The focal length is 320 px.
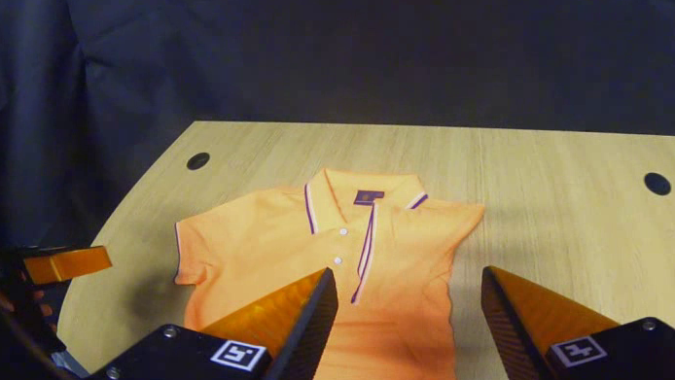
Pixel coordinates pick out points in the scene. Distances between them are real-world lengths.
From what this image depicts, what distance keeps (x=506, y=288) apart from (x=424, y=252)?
0.773ft

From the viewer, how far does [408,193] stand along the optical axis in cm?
41.2

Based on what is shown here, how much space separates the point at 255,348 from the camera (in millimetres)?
84

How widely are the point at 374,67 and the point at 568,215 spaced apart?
14.61 inches

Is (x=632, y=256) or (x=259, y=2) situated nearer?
(x=632, y=256)

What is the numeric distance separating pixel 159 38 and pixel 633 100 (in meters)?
0.91

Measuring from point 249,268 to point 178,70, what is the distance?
0.50 meters

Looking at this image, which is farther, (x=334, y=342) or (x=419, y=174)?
(x=419, y=174)

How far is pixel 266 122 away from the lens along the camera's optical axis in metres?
0.63

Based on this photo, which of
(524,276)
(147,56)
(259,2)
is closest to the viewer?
(524,276)

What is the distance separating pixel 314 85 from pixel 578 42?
0.42 m

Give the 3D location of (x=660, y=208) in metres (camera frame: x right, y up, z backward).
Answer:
(0.456, -0.059, -0.268)

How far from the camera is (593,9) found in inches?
8.64

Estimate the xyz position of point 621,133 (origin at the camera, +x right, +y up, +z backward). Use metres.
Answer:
(0.495, 0.094, -0.374)

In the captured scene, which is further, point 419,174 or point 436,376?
point 419,174

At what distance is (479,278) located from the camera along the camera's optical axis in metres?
0.31

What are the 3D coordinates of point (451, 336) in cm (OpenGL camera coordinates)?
(10.5, -17.6, -27.3)

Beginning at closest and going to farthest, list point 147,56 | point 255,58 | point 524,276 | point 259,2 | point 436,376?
point 436,376 → point 524,276 → point 259,2 → point 255,58 → point 147,56

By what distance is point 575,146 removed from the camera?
15.87 inches

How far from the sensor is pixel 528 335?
8.1 centimetres

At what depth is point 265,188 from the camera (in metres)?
0.48

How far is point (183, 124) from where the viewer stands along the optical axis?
2.415ft

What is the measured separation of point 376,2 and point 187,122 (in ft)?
1.97
